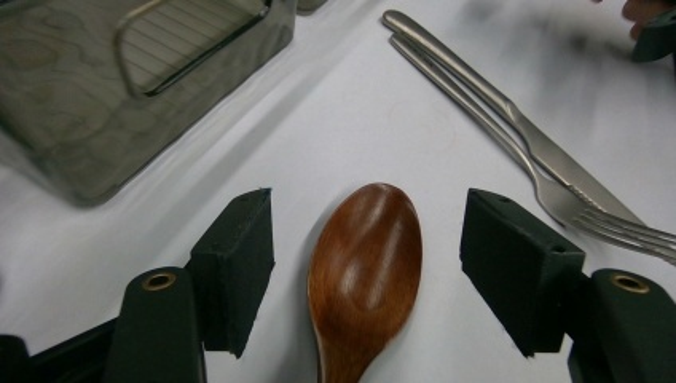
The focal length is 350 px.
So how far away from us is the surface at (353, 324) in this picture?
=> 11.4cm
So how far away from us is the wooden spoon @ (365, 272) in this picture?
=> 12.3cm
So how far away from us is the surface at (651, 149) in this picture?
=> 22.7cm
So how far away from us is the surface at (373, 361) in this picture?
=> 12.4cm
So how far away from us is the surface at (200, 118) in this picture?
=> 16.4cm
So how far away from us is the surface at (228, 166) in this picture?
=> 15.6cm
